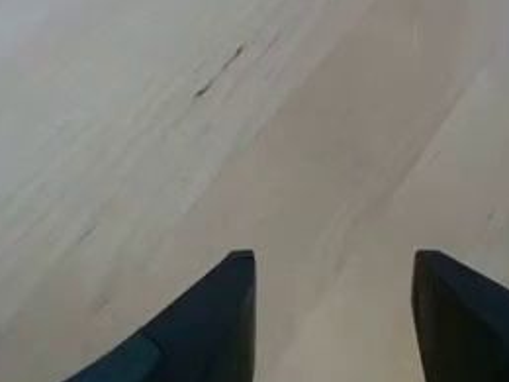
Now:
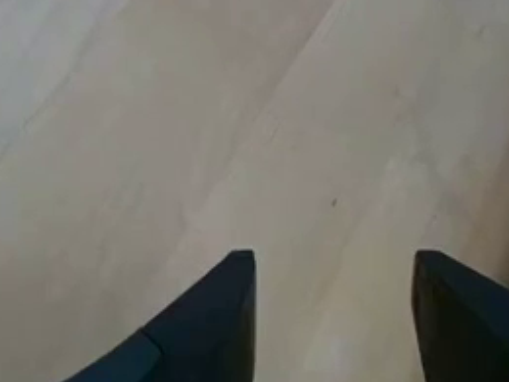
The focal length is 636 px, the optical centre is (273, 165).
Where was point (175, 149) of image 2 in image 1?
[293, 261]
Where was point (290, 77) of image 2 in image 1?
[397, 199]
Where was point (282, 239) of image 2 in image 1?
[378, 353]
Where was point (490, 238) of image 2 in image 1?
out of view
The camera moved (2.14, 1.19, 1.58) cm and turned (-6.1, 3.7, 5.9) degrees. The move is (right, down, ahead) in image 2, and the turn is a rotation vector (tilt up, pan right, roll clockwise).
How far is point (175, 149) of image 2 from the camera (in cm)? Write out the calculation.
Same point in image 1: (293, 261)
Lens distortion: small
With the camera's turn undone = (293, 261) rotated by (6.1, -3.7, -5.9) degrees = (258, 192)
Parallax in x = 258 − 175 = 83 px
Pixels from centre = 258 − 273 = -15 px
Depth = (focal length × move right − pixels from centre × move ahead) / parallax = (636 × 2.14 − (-15) × 1.58) / 83 = (1361.04 − (-23.7)) / 83 = 1384.74 / 83 = 16.7 cm
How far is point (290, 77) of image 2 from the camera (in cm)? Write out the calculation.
Same point in image 1: (397, 199)
Lens distortion: small
With the camera's turn undone = (397, 199) rotated by (6.1, -3.7, -5.9) degrees = (354, 121)
Parallax in x = 354 − 290 = 64 px
Pixels from centre = 354 − 273 = 81 px
Depth = (focal length × move right − pixels from centre × move ahead) / parallax = (636 × 2.14 − 81 × 1.58) / 64 = (1361.04 − 127.98) / 64 = 1233.06 / 64 = 19.3 cm
